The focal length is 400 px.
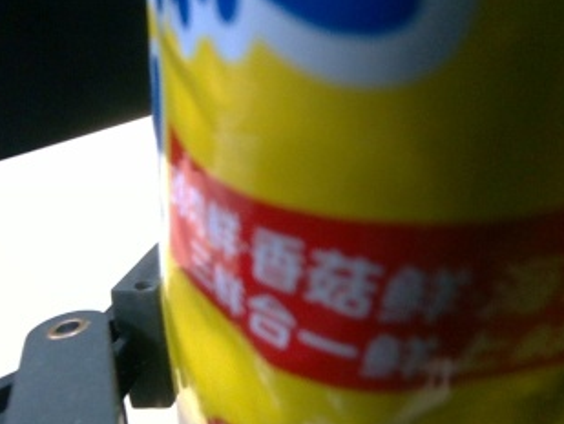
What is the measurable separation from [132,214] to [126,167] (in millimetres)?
147

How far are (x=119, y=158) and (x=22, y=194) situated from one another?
111 millimetres

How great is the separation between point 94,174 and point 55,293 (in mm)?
239

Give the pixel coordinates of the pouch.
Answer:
[426, 220]

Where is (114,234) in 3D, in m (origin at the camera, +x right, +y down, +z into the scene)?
(-0.130, 0.018, 0.323)

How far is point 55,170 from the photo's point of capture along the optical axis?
1.666 ft

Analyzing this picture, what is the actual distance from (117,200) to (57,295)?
145 millimetres

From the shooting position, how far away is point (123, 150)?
54.7cm

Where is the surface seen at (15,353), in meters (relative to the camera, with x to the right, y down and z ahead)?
(-0.136, 0.073, 0.217)

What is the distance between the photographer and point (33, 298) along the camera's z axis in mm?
260

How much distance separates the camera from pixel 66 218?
1.214 ft

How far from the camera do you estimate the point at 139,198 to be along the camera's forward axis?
0.383m

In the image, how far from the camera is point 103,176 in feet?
1.507

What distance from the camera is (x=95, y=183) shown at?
1.450ft

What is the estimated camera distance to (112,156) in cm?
53.1
